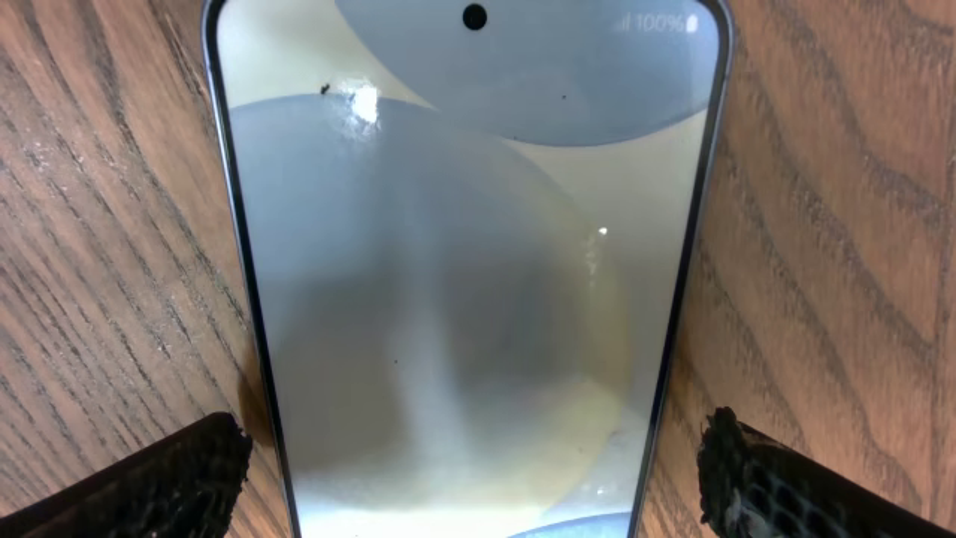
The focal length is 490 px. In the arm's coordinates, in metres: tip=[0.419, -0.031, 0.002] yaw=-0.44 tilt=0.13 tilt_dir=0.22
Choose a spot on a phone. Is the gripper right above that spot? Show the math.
Phone: pixel (469, 141)
Where the gripper would land: (474, 440)
Gap right in the image ~ -0.002 m
Gap up in the image ~ 0.058 m
Image right, in the arm's axes = (cos(yaw), sin(yaw)) = (cos(-0.44), sin(-0.44)) = (0.905, -0.426)
Image up, in the arm's axes = (-sin(yaw), cos(yaw)) = (0.426, 0.905)
Move = gap right * image right + gap up * image up = -0.002 * (0.905, -0.426) + 0.058 * (0.426, 0.905) = (0.023, 0.053) m
Target = tip + move = (0.419, -0.031) + (0.023, 0.053) = (0.442, 0.022) m
Length of the move = sqrt(0.023**2 + 0.053**2) = 0.058 m
Lined up (within 0.02 m)? 0.058 >= 0.02, so no
